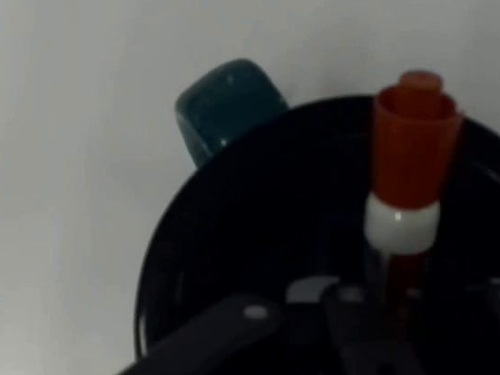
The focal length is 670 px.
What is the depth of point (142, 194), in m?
0.247
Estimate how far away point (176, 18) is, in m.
0.265
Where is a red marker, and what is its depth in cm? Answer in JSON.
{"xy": [414, 154], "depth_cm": 13.0}
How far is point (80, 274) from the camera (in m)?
0.239
